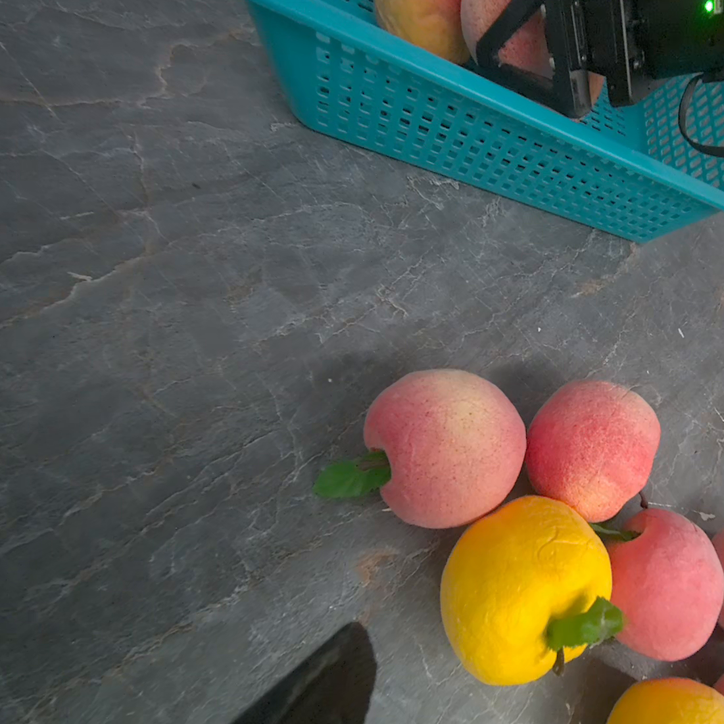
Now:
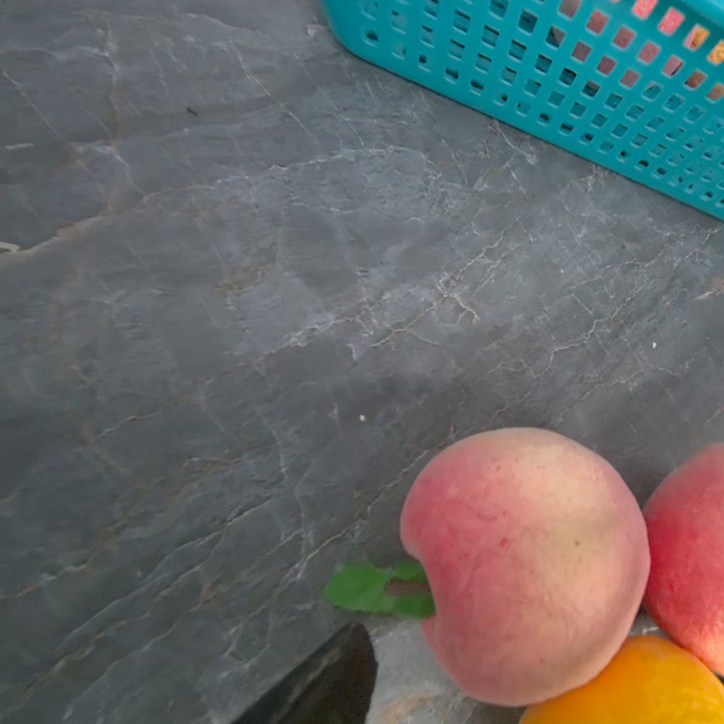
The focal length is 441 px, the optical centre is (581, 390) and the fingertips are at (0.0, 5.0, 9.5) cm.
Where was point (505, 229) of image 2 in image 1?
[423, 254]
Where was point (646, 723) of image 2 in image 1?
[522, 520]
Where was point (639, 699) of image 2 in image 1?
[519, 511]
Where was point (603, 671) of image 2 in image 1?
[499, 505]
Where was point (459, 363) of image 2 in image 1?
[395, 344]
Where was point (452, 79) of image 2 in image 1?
[381, 144]
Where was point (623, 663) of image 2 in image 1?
[511, 501]
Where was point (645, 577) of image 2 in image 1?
[523, 455]
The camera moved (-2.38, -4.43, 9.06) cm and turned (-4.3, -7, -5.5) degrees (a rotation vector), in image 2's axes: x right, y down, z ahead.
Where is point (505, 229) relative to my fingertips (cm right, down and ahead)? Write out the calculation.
Match in image 1: (423, 254)
Lens distortion: small, but non-square pixels can throw off triangulation
Depth ~ 20.5 cm
Right of the camera ~ -3.5 cm
Down from the camera ~ -7.0 cm
Offset = (right, down, depth) - fingertips = (-3.5, -7.0, 20.5) - (0.0, 5.0, 9.5) = (-3.5, -12.0, 11.0) cm
If I closed now, would that point be between the fingertips? no
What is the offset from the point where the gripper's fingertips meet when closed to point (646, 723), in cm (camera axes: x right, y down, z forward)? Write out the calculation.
Match in image 1: (522, 520)
Lens distortion: small
Corrected for the turn = (522, 520) rotated by (4.3, 7, 5.5) degrees = (567, 480)
Disparity in y = 480 - 723 = -243 px
Pixels from centre = 480 - 390 = 90 px
Depth = (focal length * move down - pixels from centre * move ahead) / disparity = (441 * (-4.43) - 90 * 9.06) / (-243) = (-1953.63 - 815.4) / (-243) = -2769.03 / (-243) = 11.4 cm
Right of the camera ~ 1.7 cm
Down from the camera ~ 8.1 cm
Offset = (right, down, depth) - fingertips = (1.7, 8.1, 11.4) - (0.0, 5.0, 9.5) = (1.7, 3.1, 1.9) cm
If I closed now, would that point be between the fingertips? no
